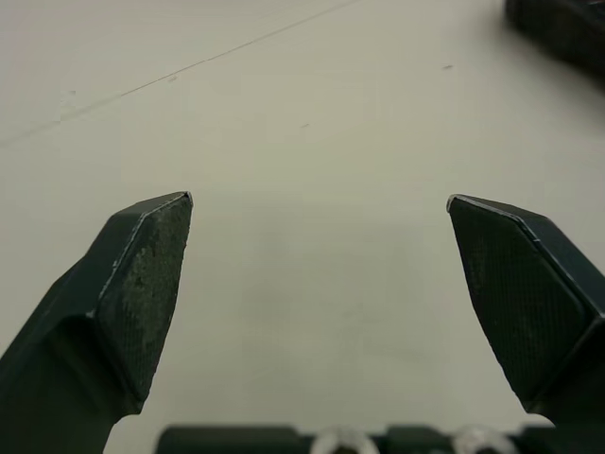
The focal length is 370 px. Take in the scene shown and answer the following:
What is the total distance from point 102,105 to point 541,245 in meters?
0.20

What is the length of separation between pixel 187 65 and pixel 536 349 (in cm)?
20.3

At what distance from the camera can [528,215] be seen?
2.83 inches

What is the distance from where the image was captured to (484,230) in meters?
0.08

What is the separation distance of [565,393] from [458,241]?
0.04 metres

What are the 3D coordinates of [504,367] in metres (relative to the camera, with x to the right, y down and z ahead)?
(0.040, 0.028, 0.073)

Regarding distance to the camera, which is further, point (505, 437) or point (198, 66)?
point (198, 66)

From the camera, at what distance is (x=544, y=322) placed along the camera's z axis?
6.3cm

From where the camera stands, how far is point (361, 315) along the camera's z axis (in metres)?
0.10

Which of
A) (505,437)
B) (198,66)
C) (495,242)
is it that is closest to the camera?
(505,437)

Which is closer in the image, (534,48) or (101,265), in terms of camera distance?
(101,265)

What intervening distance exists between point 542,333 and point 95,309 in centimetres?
7.3

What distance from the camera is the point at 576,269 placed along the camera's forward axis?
60mm

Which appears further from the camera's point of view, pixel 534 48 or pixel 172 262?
pixel 534 48

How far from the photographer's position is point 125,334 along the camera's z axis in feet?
0.20

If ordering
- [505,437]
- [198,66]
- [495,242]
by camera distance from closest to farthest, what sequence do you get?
[505,437] < [495,242] < [198,66]

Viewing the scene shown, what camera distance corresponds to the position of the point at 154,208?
0.245 ft

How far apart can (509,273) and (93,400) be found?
7.8 cm

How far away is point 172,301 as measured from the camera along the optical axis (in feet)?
0.27

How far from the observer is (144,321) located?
0.07m

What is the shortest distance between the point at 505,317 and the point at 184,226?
75 millimetres

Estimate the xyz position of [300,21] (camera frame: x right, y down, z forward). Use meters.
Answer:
(-0.002, -0.119, 0.214)

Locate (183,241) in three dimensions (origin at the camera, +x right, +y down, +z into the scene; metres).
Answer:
(-0.030, 0.004, 0.092)
